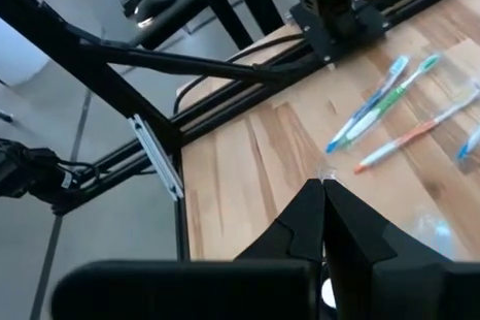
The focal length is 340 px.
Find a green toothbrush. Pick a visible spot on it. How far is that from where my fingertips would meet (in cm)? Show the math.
Where the fingertips would meet: at (323, 192), depth: about 10.9 cm
Green toothbrush: at (397, 93), depth: about 47.3 cm
Ahead = object depth - fingertip depth = 47.3 - 10.9 = 36.4 cm
Right of the fingertips: about 14.0 cm
Down from the fingertips: about -7.8 cm
Straight-line distance = sqrt(ahead^2 + right^2 + down^2) = sqrt(36.4^2 + 14.0^2 + (-7.8)^2) = 39.8 cm
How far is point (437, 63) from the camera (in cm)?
47.8
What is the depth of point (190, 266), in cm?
3.5
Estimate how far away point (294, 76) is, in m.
0.571
